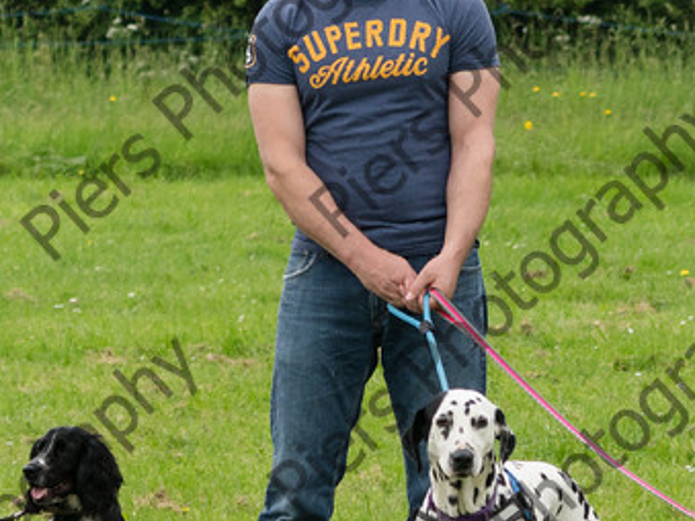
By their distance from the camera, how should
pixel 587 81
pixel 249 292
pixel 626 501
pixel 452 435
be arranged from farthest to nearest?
1. pixel 587 81
2. pixel 249 292
3. pixel 626 501
4. pixel 452 435

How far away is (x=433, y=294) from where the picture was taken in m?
10.5

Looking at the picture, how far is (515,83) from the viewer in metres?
34.3

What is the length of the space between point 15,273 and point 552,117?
902 cm

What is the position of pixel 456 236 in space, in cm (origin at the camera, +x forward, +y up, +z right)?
(1057, 7, 31)

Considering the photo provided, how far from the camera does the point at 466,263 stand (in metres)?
11.0

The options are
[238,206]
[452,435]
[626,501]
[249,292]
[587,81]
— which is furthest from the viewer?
[587,81]

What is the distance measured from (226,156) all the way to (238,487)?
622 inches

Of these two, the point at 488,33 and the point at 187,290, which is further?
the point at 187,290

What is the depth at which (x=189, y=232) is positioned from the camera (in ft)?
88.9

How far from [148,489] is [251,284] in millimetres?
7715

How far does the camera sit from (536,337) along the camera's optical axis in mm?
21408

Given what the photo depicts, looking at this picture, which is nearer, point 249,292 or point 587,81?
point 249,292

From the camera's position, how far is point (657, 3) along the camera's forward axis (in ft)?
125

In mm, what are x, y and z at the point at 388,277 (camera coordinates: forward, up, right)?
(10429, -50, 117)

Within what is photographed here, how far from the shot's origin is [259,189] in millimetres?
30048

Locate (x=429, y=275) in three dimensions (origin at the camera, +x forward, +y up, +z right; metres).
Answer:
(10.45, -0.04, 0.23)

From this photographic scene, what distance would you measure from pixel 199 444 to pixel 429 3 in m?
7.13

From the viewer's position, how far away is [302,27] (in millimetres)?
10712

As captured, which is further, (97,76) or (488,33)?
(97,76)

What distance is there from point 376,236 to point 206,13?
2690 centimetres

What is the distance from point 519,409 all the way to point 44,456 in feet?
23.5

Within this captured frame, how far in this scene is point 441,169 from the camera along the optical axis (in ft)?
35.5
